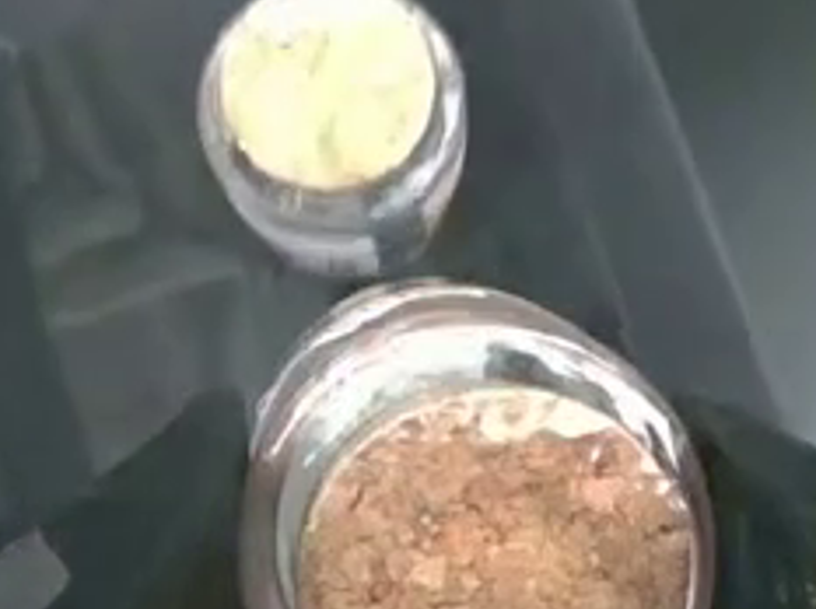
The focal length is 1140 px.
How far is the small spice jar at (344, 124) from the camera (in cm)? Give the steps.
True size ≈ 3.9 cm
Edge pixels: (201, 124), (467, 124)
Size in pixels = 467 - 201 = 266 px
Distance = focal length * true size / size in pixels = 1140 * 3.9 / 266 = 16.7 cm
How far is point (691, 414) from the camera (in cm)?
9.8
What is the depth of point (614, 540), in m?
0.081
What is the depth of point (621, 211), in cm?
21.9
